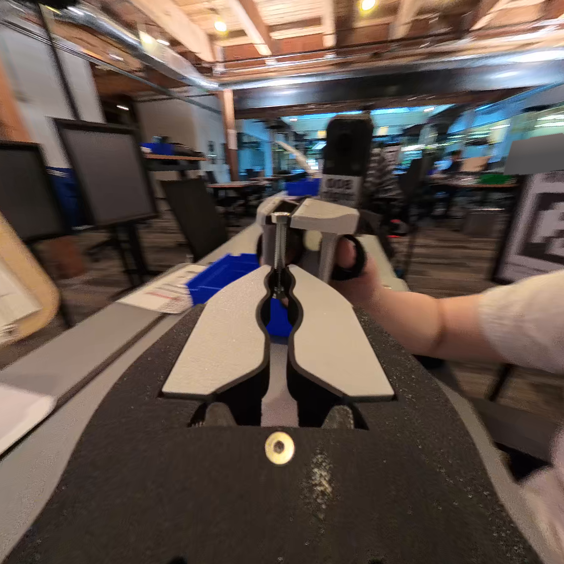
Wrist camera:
depth of pixel x=278, y=60: 4737 mm
closer one (pixel x=385, y=194, pixel x=426, y=297): pixel x=426, y=297
camera-to-pixel x=7, y=298 distance: 292 mm
pixel x=306, y=357 depth (from camera): 74 mm
depth at pixel x=393, y=364: 73 mm
depth reading for pixel x=106, y=248: 3441 mm
